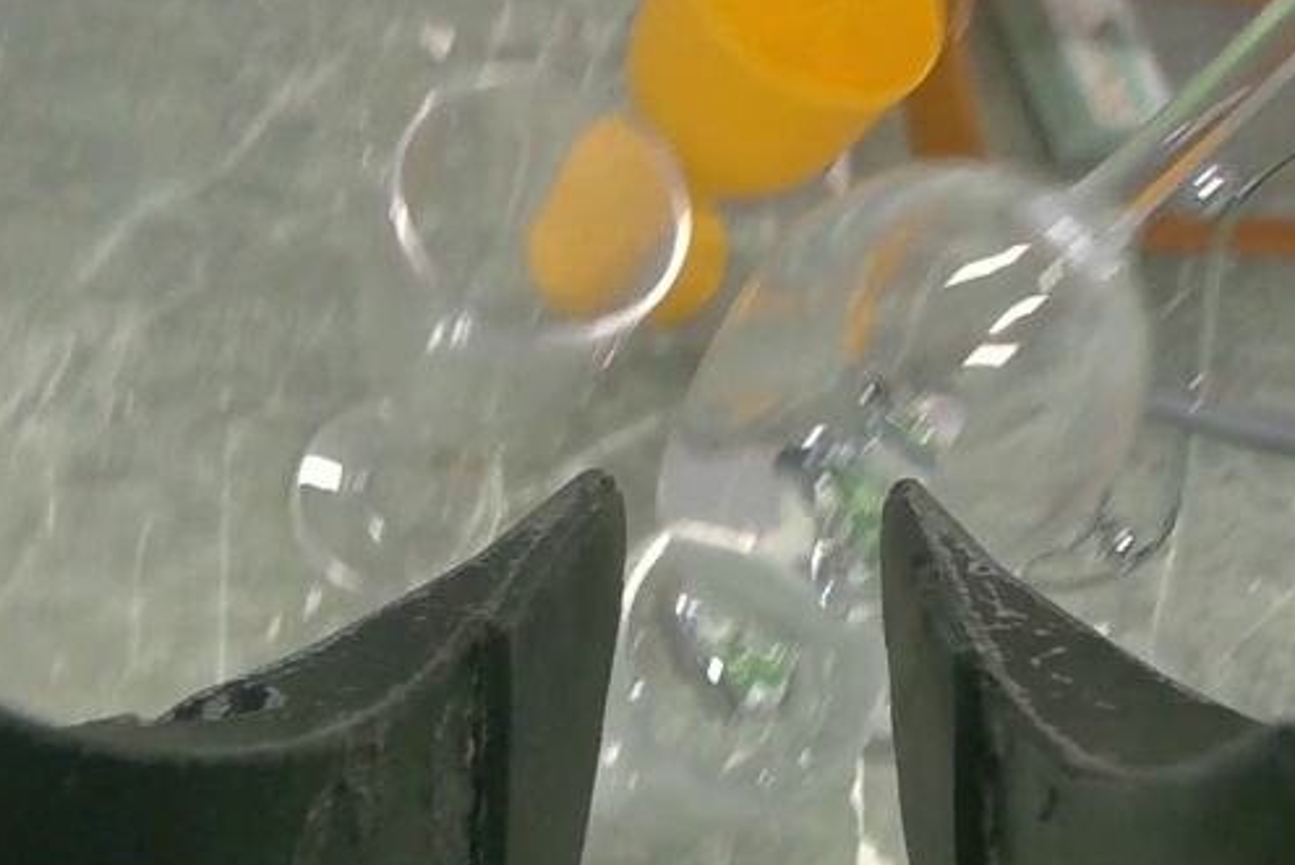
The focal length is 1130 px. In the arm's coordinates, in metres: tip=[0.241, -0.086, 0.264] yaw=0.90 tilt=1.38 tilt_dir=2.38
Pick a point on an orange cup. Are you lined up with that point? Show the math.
Orange cup: pixel (789, 24)
Where the gripper would land if lowered straight down: (426, 738)
Offset right in the picture ≈ 0.062 m
Offset up in the picture ≈ 0.215 m
Picture right, in the arm's axes = (cos(yaw), sin(yaw)) = (cos(0.90), sin(0.90)) = (0.622, 0.783)
Picture up, in the arm's axes = (-sin(yaw), cos(yaw)) = (-0.783, 0.622)
Move = offset right × picture right + offset up × picture up = 0.062 × (0.622, 0.783) + 0.215 × (-0.783, 0.622) = (-0.130, 0.182) m
Goal = tip + move = (0.241, -0.086) + (-0.130, 0.182) = (0.111, 0.096) m
Length of the move = √((-0.130)² + 0.182²) = 0.224 m
Lined up (within 0.02 m)? 0.224 ≥ 0.02, so no
